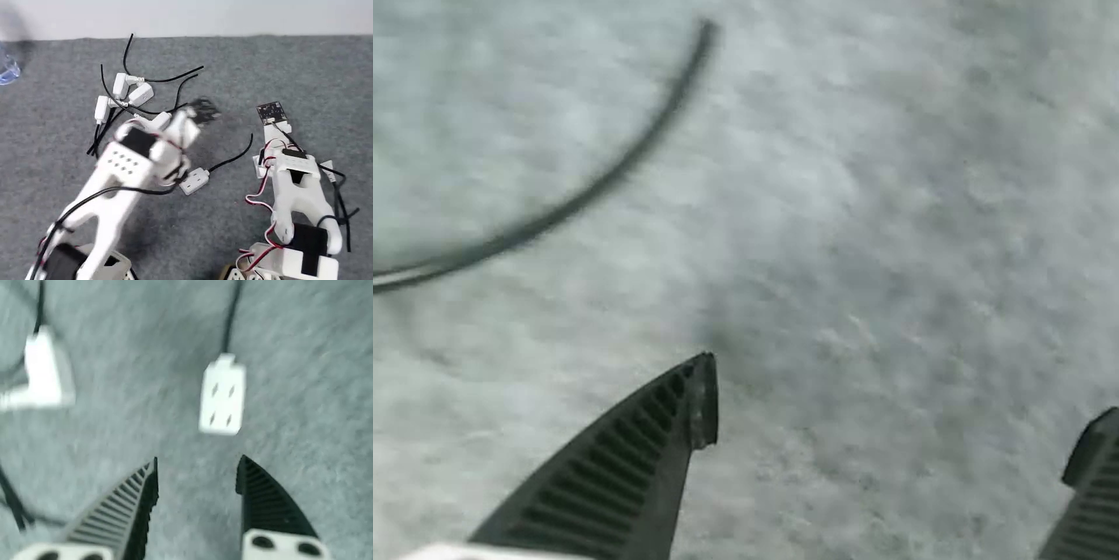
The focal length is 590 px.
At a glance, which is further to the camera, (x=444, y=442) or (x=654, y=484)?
(x=444, y=442)

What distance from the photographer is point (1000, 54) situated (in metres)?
0.13

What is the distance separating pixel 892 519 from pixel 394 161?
0.13 metres

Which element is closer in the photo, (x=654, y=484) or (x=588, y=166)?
(x=654, y=484)

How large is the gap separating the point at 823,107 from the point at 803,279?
1.46 inches

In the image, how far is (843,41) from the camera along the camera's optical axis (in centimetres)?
12.4

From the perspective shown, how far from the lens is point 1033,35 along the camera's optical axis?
12.7 centimetres

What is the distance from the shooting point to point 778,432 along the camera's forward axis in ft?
0.43

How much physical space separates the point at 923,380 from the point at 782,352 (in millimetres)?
34

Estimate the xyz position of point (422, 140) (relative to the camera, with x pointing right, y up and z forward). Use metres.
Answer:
(-0.063, 0.027, 0.118)

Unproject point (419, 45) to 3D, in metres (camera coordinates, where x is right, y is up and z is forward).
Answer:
(-0.063, 0.045, 0.116)

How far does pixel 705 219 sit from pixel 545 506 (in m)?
0.06

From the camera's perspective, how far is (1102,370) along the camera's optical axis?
138 mm

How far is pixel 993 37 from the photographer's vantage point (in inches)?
4.99

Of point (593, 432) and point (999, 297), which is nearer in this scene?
point (593, 432)

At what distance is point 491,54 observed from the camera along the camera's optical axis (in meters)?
0.12

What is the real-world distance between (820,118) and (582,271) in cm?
6.0

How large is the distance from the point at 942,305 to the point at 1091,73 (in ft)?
0.20

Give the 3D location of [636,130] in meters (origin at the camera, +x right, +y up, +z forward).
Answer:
(-0.022, 0.031, 0.122)

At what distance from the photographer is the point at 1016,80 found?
12.8 cm

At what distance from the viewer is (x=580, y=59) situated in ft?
0.39
